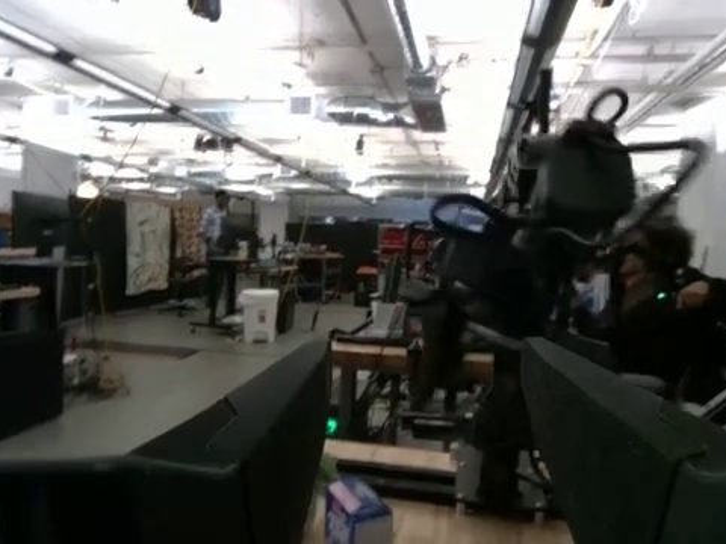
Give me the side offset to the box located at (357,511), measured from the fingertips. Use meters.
Should be 0.041 m left.
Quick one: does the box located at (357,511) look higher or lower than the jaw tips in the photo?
In the photo, the box located at (357,511) appears lower than the jaw tips.
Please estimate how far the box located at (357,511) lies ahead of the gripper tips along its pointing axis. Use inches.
Something like 10.3 in.
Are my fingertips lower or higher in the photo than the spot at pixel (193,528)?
The fingertips are higher in the photo.
